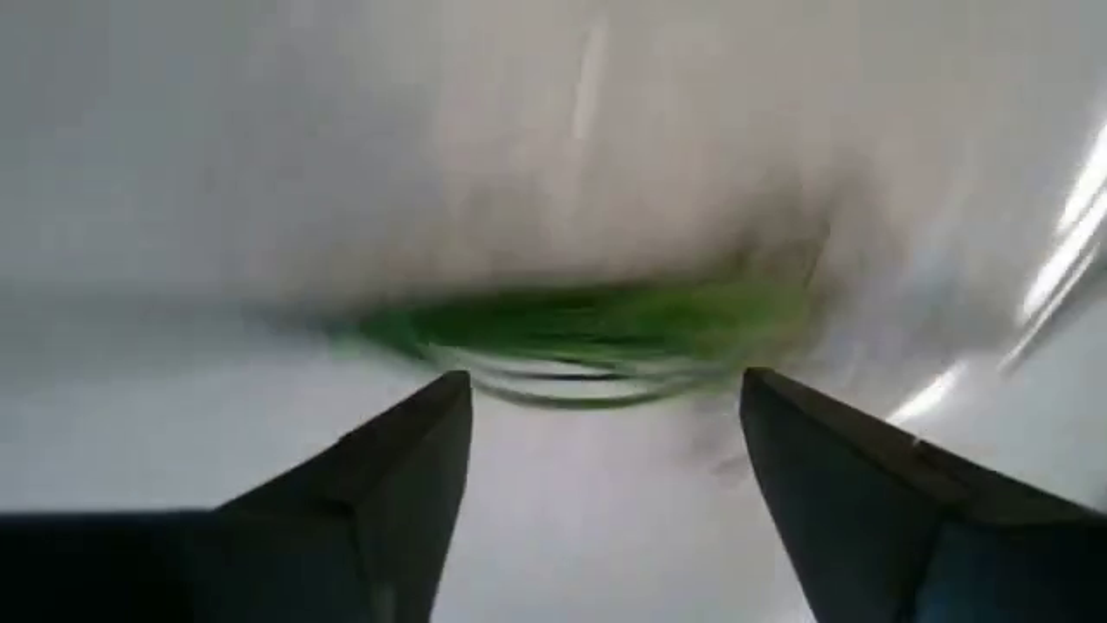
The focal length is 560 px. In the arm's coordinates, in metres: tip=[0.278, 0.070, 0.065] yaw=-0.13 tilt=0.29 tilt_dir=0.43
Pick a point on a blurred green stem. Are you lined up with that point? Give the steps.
Blurred green stem: at (571, 329)
Spot straight below the gripper: (527, 319)
Offset right in the picture ≈ 0.015 m
Offset up in the picture ≈ -0.004 m
Picture right, in the arm's axes = (cos(yaw), sin(yaw)) = (cos(-0.13), sin(-0.13)) = (0.992, -0.130)
Picture up, in the arm's axes = (-sin(yaw), cos(yaw)) = (0.130, 0.992)
Move = offset right · picture right + offset up · picture up = 0.015 · (0.992, -0.130) + (-0.004) · (0.130, 0.992) = (0.014, -0.006) m
Target = tip + move = (0.278, 0.070) + (0.014, -0.006) = (0.292, 0.064) m
Length of the move = √(0.014² + (-0.006)²) = 0.015 m
Lined up (within 0.02 m)? 0.015 < 0.02, so yes
